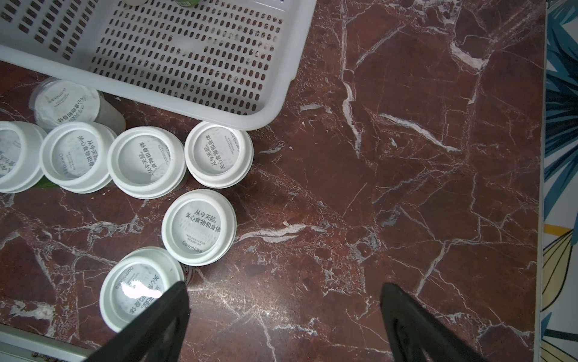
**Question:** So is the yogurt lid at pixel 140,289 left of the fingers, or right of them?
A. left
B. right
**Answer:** A

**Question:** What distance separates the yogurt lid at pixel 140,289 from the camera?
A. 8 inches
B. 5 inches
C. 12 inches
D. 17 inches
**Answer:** A

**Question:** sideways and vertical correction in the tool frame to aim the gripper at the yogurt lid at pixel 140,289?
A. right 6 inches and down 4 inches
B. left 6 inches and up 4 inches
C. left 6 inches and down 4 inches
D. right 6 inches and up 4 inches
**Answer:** C

